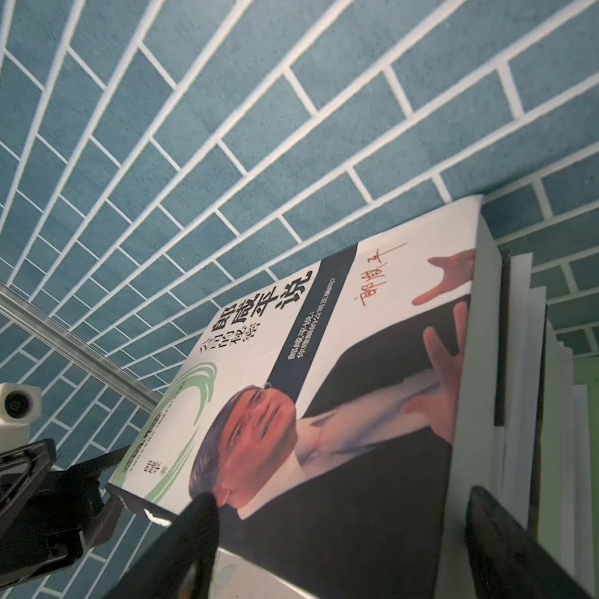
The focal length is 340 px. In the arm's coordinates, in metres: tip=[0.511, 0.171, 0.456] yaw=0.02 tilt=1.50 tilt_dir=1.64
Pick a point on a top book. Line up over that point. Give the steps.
Top book: pixel (322, 415)
Going straight down, the gripper lands at: (365, 536)
Error right in the picture ≈ -0.015 m
Error up in the picture ≈ 0.050 m
Picture right, in the arm's axes = (cos(yaw), sin(yaw)) = (cos(0.02), sin(0.02)) = (1.000, 0.020)
Picture up, in the arm's axes = (-sin(yaw), cos(yaw)) = (-0.020, 1.000)
Move = error right · picture right + error up · picture up = -0.015 · (1.000, 0.020) + 0.050 · (-0.020, 1.000) = (-0.016, 0.050) m
Target = tip + move = (0.511, 0.171) + (-0.016, 0.050) = (0.495, 0.221) m
Length of the move = √((-0.016)² + 0.050²) = 0.052 m
Already lined up (within 0.02 m)? 0.052 ≥ 0.02, so no
